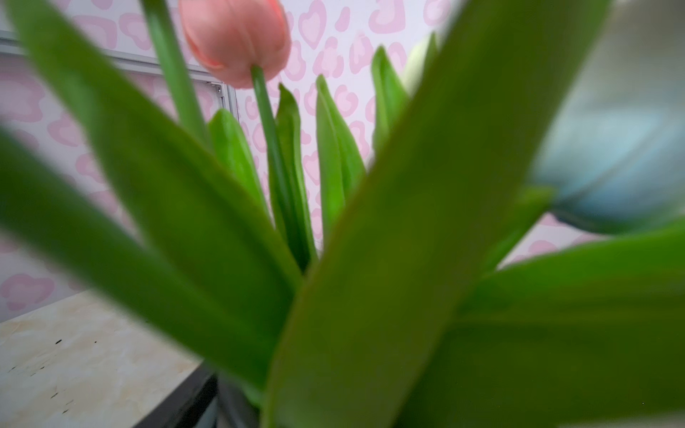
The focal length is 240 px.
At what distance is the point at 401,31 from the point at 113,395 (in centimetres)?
60.4

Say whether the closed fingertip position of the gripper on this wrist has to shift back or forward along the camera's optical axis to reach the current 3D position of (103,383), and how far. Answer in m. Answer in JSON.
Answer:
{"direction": "forward", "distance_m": 0.190}

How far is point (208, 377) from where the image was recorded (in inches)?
2.86

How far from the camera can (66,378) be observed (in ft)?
0.95

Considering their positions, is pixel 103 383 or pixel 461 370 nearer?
pixel 461 370

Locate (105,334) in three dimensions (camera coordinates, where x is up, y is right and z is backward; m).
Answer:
(-0.164, -0.346, -0.351)

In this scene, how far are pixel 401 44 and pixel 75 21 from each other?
590 mm

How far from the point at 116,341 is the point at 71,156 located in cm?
36.6

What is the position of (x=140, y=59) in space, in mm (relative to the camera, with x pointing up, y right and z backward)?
(300, -411, -491)

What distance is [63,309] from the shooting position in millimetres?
401

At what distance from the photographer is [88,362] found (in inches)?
12.17

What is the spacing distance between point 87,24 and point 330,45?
45.7cm

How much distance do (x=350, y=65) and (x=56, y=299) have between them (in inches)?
28.40

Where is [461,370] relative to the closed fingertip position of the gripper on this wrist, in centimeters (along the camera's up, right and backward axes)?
(1.5, 3.1, 3.5)

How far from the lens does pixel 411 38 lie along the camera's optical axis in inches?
15.20

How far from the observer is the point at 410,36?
1.268 feet

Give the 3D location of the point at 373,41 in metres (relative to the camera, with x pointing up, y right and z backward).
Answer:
(0.286, 0.058, -0.421)

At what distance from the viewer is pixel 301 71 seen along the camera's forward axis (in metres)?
0.52

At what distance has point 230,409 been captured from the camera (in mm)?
68

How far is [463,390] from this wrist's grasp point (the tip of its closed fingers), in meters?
0.05

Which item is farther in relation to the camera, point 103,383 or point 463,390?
point 103,383

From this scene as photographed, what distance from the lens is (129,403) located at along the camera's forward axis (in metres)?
0.26

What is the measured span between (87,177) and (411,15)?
67.4 cm
